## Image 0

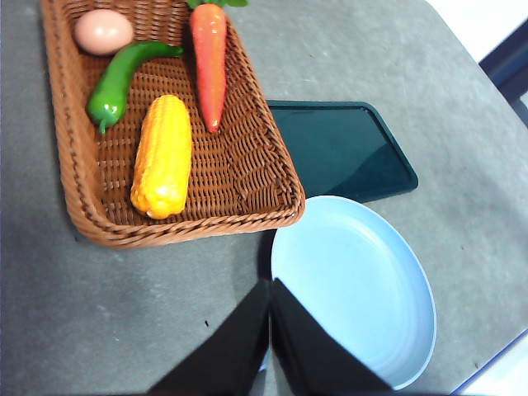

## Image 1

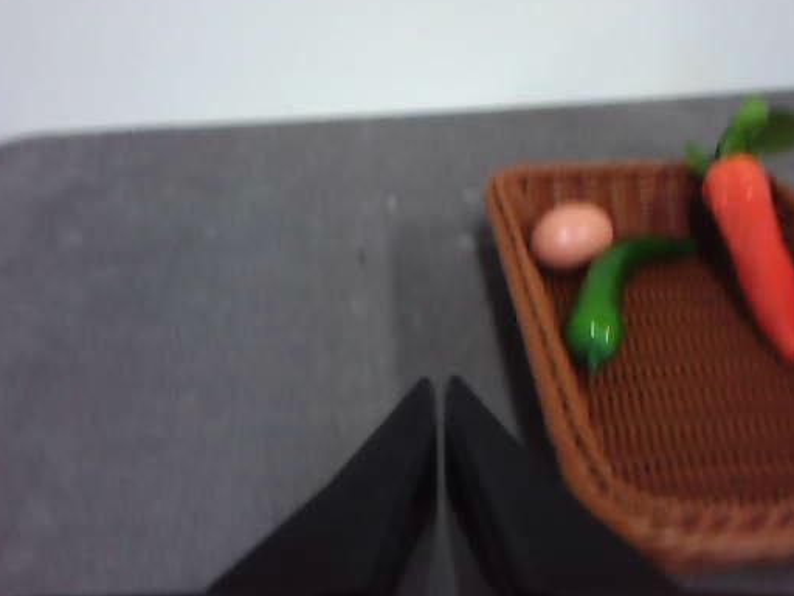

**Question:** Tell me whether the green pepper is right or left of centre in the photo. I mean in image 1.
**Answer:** right

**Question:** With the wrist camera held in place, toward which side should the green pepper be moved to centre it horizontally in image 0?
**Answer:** right

